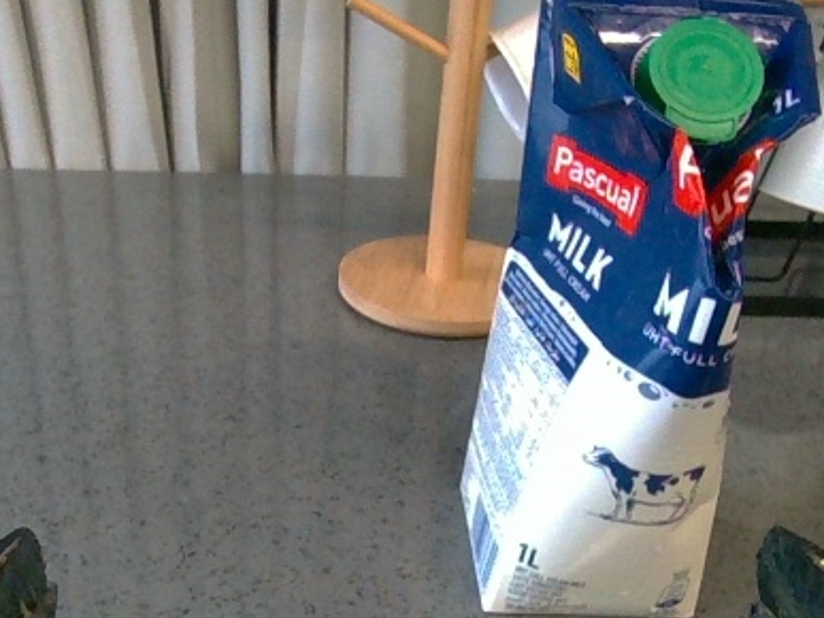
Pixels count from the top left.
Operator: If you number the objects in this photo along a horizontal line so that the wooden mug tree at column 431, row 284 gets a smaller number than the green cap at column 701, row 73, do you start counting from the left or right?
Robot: Left.
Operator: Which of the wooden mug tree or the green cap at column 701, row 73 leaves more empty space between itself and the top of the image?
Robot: The wooden mug tree.
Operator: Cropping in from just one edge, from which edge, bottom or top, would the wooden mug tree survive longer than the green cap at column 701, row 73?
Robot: Top.
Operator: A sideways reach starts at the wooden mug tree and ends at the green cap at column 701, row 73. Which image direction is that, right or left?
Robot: Right.
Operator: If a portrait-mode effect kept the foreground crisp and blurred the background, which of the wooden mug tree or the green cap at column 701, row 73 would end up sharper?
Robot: The green cap.
